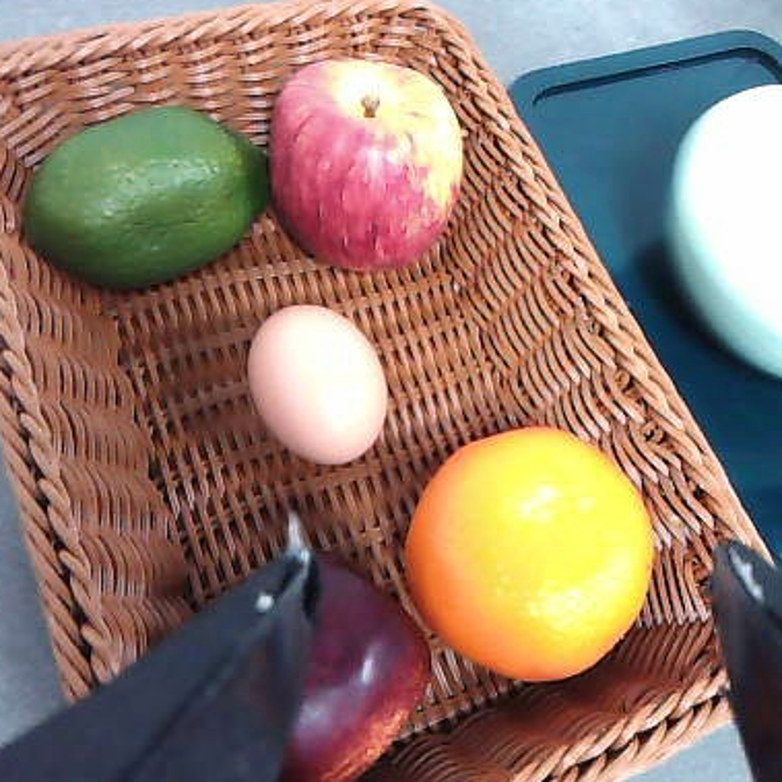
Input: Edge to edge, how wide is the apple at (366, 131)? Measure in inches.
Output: ~2.6 in
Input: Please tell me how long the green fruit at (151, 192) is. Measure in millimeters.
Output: ~84 mm
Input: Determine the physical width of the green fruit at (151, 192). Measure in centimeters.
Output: ~5.5 cm
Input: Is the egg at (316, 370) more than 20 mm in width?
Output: yes
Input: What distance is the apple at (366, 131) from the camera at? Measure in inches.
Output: ~12.6 in
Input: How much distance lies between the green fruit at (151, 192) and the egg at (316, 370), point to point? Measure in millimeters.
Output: ~83 mm
